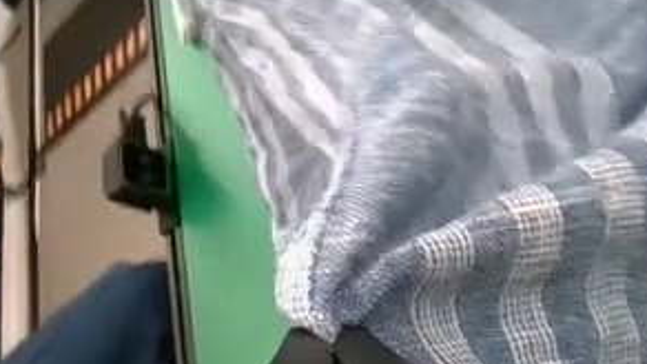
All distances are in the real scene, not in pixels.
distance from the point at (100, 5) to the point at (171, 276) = 2.463 m
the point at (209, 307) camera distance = 0.492 m
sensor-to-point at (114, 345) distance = 0.733 m
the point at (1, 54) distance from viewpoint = 3.172 m
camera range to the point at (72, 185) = 2.524 m
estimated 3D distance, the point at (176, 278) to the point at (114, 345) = 0.253 m
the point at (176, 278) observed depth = 0.528 m
